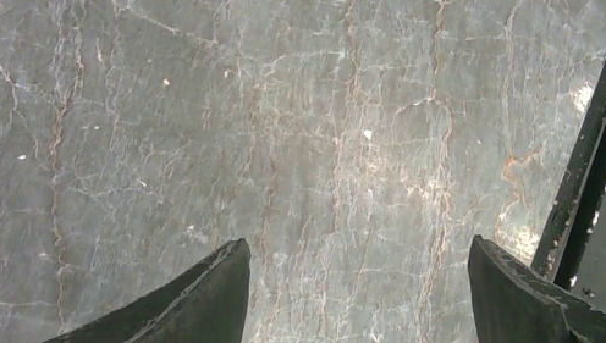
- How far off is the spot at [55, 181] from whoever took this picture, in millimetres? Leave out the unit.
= 224
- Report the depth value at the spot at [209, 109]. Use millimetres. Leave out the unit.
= 242
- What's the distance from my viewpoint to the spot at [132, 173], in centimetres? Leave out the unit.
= 23.2
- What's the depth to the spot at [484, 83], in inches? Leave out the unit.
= 11.2
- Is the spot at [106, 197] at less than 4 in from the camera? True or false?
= false
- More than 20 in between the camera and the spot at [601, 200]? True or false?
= false
